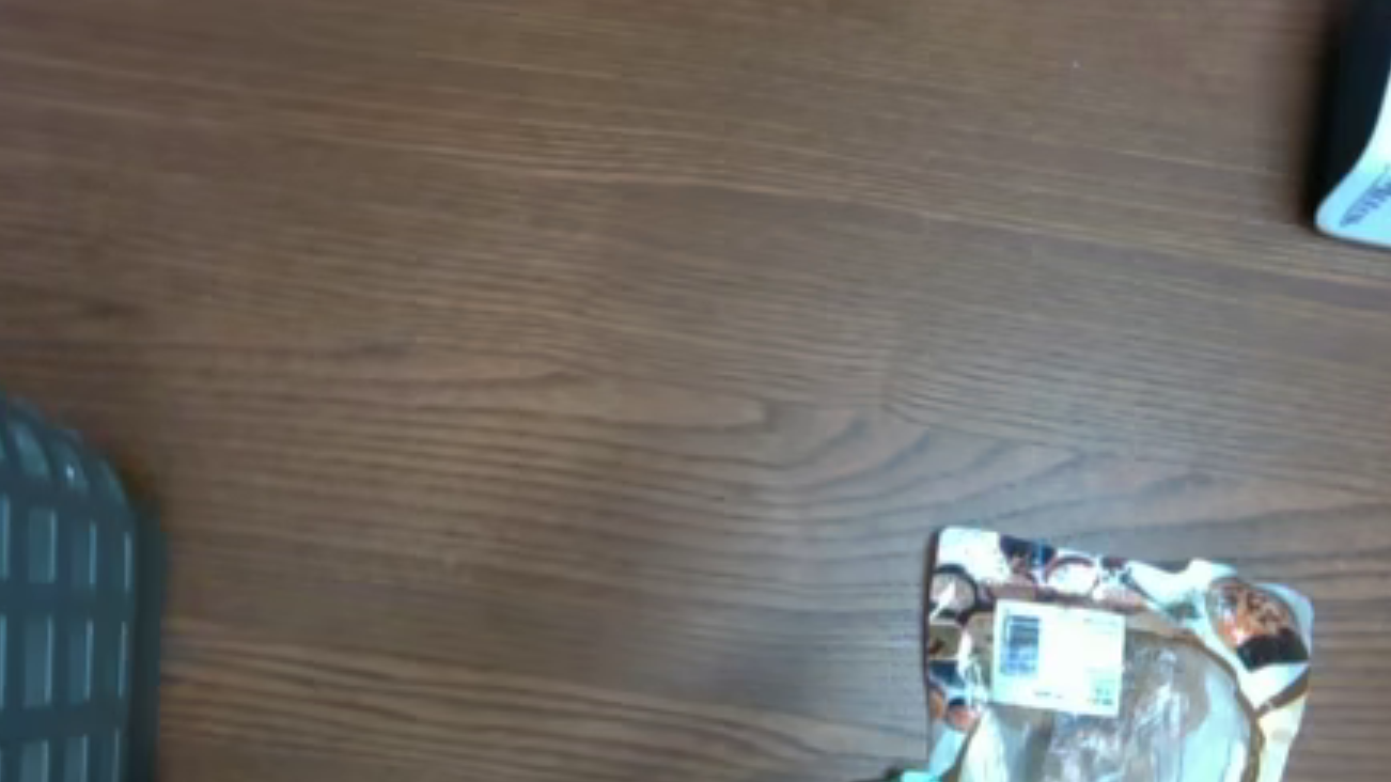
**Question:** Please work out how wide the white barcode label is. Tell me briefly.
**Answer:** 4.6 cm, roughly.

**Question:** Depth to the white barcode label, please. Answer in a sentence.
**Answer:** The depth is 39.9 cm.

